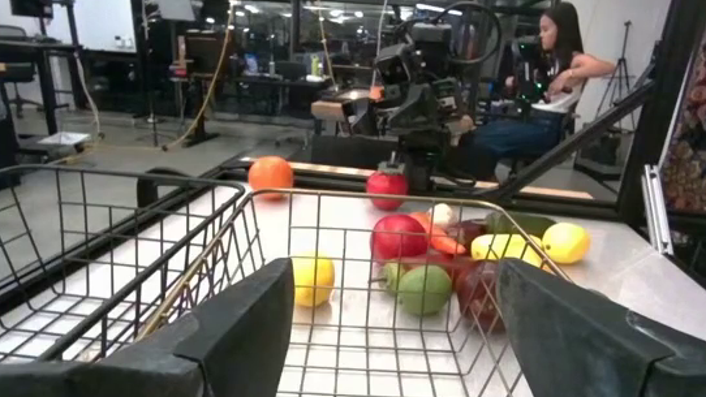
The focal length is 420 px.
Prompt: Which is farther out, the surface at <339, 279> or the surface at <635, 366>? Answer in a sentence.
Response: It would be the surface at <339, 279>.

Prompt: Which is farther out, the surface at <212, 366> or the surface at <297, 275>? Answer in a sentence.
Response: It would be the surface at <297, 275>.

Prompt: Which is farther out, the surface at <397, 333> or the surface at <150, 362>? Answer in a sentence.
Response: It would be the surface at <397, 333>.

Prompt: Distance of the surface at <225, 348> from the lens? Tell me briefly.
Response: Close to 6.4 centimetres.

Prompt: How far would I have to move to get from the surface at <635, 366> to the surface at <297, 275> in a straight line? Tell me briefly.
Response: Looks like 36.8 centimetres.

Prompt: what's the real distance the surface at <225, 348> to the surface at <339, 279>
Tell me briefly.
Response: Close to 42.6 centimetres.

